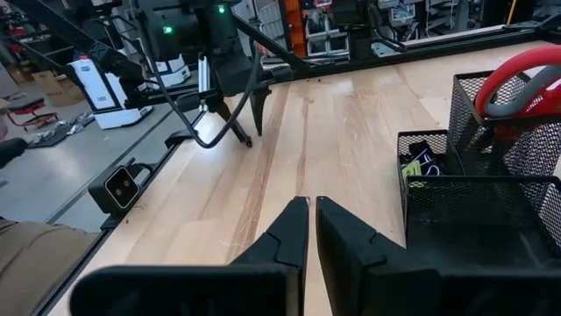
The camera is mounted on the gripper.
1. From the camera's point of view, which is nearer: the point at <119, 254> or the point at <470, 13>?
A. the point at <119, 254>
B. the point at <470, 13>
A. the point at <119, 254>
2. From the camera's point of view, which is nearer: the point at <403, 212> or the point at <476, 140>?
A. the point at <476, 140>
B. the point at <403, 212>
A. the point at <476, 140>
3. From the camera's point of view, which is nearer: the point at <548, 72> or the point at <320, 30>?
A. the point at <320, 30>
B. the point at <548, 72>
B. the point at <548, 72>
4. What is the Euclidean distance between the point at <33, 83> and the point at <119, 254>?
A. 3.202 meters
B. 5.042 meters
B. 5.042 meters
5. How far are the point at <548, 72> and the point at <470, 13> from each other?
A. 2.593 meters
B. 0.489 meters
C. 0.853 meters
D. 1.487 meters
A. 2.593 meters
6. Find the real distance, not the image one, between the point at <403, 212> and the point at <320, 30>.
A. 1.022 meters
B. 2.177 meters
B. 2.177 meters
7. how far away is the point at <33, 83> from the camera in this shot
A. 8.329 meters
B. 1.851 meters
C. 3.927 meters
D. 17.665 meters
C. 3.927 meters
